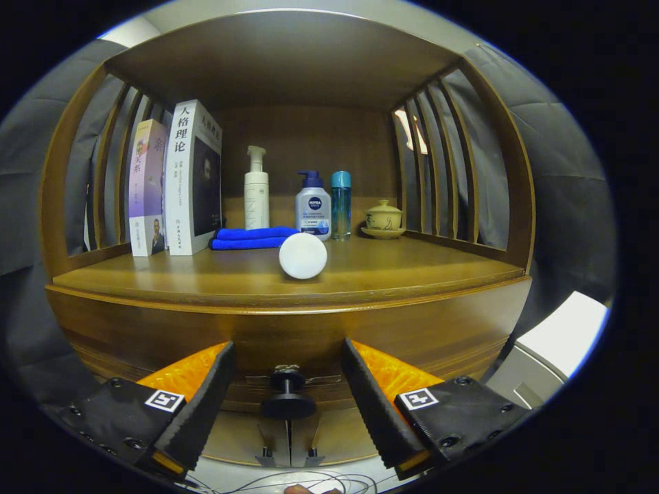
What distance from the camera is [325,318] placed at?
137 mm

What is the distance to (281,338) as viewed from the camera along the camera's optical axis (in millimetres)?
133

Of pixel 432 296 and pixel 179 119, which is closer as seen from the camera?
pixel 432 296

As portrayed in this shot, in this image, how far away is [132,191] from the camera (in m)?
0.216

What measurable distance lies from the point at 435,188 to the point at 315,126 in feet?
1.048

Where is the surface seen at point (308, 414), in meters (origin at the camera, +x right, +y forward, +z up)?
(-0.007, 0.100, -0.116)

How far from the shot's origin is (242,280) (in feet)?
0.542

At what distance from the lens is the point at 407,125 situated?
1.462 ft

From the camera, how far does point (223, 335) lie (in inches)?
4.92

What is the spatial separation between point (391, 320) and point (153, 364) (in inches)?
7.70

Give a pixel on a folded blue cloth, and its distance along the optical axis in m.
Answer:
(252,235), 0.314 m

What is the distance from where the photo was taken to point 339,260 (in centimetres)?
24.7

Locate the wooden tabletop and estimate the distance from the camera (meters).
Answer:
(190, 274), 0.171 meters

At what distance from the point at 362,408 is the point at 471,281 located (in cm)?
15.2

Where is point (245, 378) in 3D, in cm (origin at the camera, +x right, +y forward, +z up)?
(-5.8, 13.2, -11.3)

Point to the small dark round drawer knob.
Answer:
(287, 396)

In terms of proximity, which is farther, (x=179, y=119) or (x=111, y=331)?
(x=179, y=119)

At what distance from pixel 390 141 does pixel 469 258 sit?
1.341ft

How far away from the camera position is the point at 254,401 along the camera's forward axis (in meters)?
0.135

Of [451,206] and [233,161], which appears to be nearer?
[451,206]
